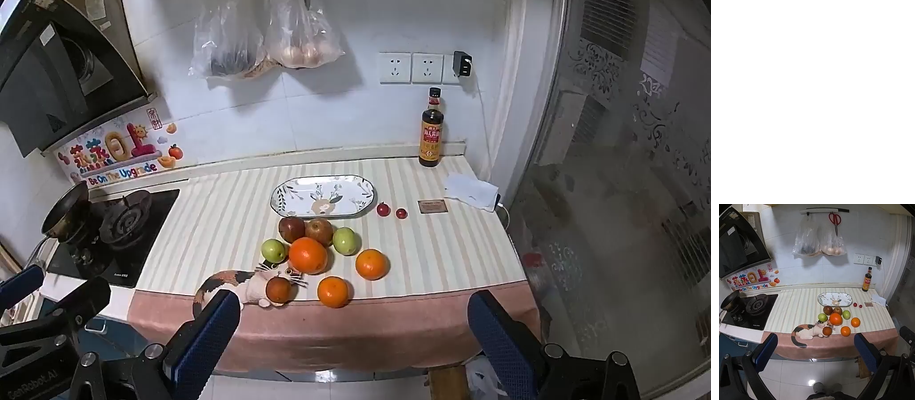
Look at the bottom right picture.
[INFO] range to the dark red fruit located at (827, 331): 50 centimeters
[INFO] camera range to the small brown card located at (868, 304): 68 centimeters
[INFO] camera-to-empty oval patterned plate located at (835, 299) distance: 73 centimeters
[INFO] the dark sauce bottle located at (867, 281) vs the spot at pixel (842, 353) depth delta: 22 centimeters
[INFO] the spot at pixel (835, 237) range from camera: 48 centimeters
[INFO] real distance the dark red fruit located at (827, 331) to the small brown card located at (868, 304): 44 centimeters
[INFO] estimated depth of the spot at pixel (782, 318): 63 centimeters
